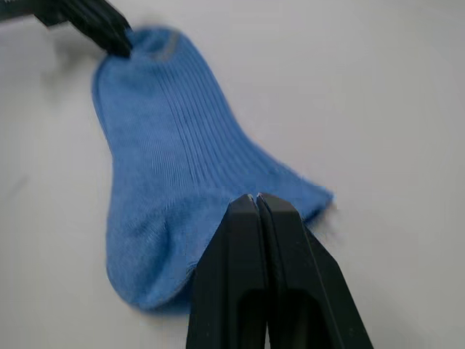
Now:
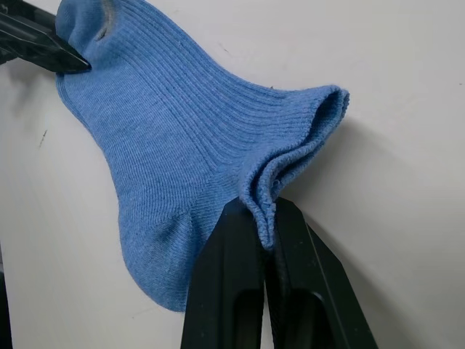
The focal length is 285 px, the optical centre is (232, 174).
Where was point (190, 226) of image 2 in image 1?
moved
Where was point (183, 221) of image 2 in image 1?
moved
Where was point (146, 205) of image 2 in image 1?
moved
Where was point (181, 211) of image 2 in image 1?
moved
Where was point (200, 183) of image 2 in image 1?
moved
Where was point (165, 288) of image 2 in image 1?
moved
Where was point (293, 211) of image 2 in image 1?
on the gripper
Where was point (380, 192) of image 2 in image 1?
out of view
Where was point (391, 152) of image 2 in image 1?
out of view
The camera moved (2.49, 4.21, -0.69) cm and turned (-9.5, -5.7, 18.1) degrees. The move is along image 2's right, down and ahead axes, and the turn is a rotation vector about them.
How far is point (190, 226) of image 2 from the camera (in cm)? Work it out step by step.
Match in image 1: it moved, so can't triangulate
Depth ≈ 10.5 cm
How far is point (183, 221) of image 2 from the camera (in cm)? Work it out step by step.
Match in image 1: it moved, so can't triangulate
Depth ≈ 10.6 cm
